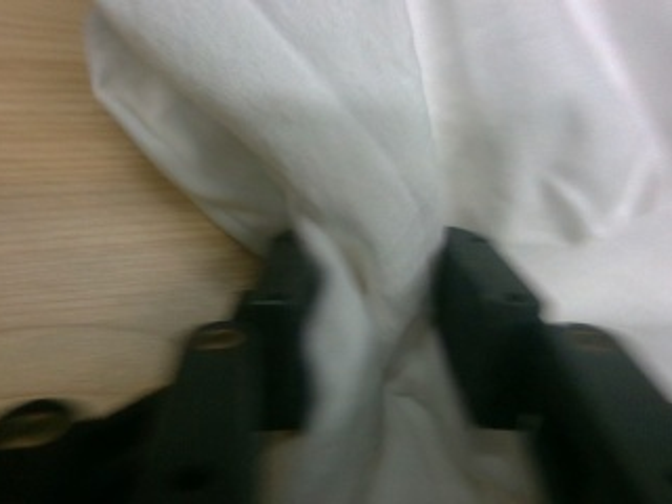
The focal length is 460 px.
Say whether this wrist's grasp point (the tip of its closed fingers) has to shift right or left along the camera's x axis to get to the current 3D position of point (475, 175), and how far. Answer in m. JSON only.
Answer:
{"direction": "right", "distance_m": 0.031}

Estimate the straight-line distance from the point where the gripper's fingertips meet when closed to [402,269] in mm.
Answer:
22

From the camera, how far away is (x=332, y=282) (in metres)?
0.091

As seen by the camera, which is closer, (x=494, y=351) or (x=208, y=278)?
(x=494, y=351)

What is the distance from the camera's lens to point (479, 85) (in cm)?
14.4

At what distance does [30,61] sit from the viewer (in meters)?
0.123

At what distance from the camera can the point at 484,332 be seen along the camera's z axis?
75mm

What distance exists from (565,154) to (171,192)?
0.380 feet

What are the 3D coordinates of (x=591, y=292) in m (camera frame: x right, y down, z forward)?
(0.067, 0.011, 0.120)

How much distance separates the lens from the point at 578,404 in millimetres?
58

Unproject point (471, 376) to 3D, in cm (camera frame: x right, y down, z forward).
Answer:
(2.4, 2.2, 7.9)

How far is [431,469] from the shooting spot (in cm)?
8.6

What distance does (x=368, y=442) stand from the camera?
0.086 meters

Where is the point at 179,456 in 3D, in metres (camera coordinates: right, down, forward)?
(-0.017, 0.022, 0.050)

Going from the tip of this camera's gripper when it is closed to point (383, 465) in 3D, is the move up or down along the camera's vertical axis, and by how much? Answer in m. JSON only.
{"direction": "down", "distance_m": 0.033}

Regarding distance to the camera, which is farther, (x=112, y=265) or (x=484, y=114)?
(x=484, y=114)

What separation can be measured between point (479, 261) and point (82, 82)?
0.114 metres

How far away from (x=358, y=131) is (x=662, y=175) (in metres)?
0.129

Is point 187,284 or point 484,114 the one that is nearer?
point 187,284

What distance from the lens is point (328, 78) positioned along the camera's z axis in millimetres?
91

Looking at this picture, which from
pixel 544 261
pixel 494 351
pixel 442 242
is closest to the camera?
pixel 494 351

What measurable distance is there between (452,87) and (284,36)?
0.070 m

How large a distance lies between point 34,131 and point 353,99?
0.084 meters

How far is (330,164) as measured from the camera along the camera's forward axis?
0.090m

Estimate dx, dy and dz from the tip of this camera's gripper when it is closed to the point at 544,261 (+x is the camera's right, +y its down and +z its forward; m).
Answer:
(0.046, -0.005, 0.008)

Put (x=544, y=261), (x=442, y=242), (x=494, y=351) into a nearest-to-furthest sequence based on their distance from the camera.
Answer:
(x=494, y=351) < (x=442, y=242) < (x=544, y=261)

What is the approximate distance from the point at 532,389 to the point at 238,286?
0.062m
